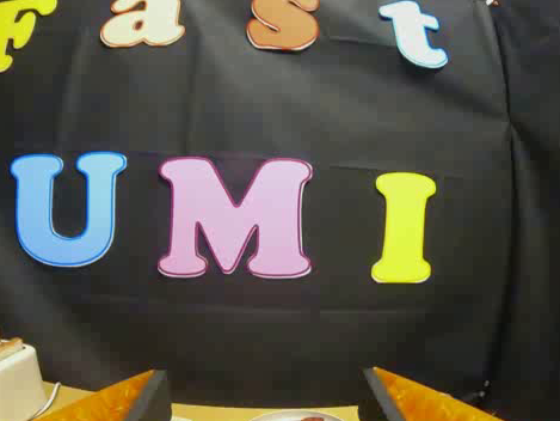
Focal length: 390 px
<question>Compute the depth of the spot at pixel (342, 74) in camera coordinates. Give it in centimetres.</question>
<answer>~92.8 centimetres</answer>
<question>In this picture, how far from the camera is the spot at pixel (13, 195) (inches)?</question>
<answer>~32.0 inches</answer>
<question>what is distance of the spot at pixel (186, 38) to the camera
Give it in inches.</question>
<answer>~35.3 inches</answer>
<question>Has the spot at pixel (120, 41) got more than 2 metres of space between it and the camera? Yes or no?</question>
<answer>no</answer>
